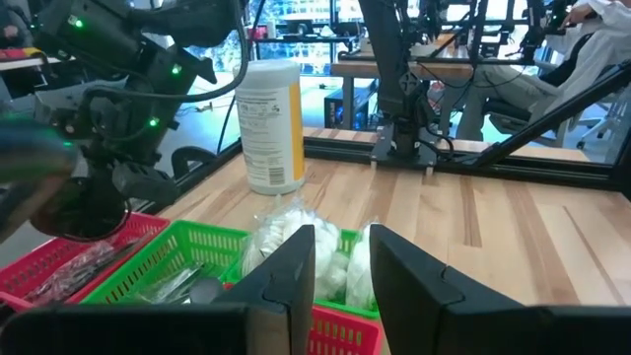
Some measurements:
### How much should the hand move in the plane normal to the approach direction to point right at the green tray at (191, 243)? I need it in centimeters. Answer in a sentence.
Shift 17.0 centimetres to the left and 15.7 centimetres down.

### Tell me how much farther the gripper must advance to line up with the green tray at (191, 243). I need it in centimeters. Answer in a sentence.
I'd say 25.5 centimetres.

